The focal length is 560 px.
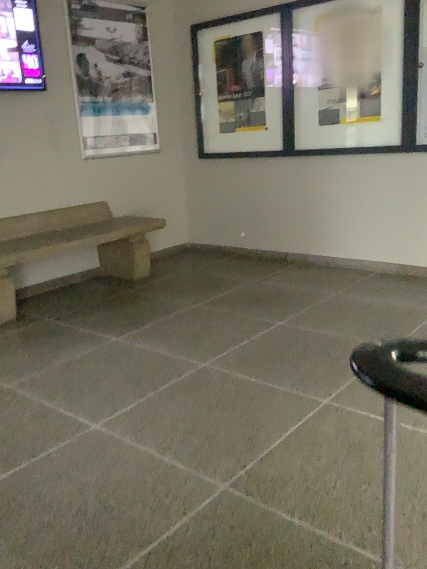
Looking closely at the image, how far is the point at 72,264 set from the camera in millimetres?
4399

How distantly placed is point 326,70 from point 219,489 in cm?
331

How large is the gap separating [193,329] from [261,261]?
63.2 inches

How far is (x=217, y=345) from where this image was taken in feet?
10.1

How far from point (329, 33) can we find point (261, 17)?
624mm

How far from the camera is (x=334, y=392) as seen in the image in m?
2.43

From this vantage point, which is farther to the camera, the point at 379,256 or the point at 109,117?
the point at 109,117

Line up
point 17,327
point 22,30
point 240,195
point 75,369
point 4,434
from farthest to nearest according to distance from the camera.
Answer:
point 240,195, point 22,30, point 17,327, point 75,369, point 4,434

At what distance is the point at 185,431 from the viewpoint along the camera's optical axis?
7.29ft

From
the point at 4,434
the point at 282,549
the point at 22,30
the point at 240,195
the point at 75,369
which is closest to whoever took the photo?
the point at 282,549

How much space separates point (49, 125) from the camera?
13.7 ft

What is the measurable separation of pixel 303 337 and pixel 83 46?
2907 millimetres

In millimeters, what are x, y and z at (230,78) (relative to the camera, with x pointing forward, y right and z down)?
(4704, 141, -1752)

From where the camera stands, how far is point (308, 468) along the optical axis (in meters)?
1.93

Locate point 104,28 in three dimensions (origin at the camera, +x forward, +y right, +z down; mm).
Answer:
(4449, -881, -2069)

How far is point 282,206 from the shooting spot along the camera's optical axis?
4.68 meters

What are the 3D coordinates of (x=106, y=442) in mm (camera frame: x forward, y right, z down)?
(2171, -415, 614)

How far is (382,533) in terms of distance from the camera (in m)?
0.59

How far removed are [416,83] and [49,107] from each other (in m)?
2.63

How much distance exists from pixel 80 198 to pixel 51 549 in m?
3.31

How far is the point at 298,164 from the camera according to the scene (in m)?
4.48

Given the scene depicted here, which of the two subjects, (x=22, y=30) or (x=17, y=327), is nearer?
(x=17, y=327)

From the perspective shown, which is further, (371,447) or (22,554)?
(371,447)
